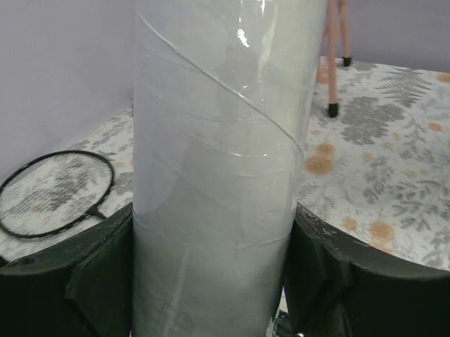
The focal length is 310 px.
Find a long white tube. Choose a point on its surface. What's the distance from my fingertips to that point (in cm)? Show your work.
Where the fingertips would meet: pixel (215, 204), depth ≈ 14.9 cm
Long white tube: pixel (230, 38), depth ≈ 7.8 cm
Forward = object depth - fingertip depth = 7.8 - 14.9 = -7.1 cm
Right of the fingertips ≈ 0.5 cm
Down from the fingertips ≈ -5.0 cm
Straight-line distance = √(forward² + right² + down²) = √((-7.1)² + 0.5² + (-5.0)²) = 8.7 cm
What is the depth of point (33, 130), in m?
0.61
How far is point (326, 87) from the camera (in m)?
0.66
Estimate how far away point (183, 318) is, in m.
0.10
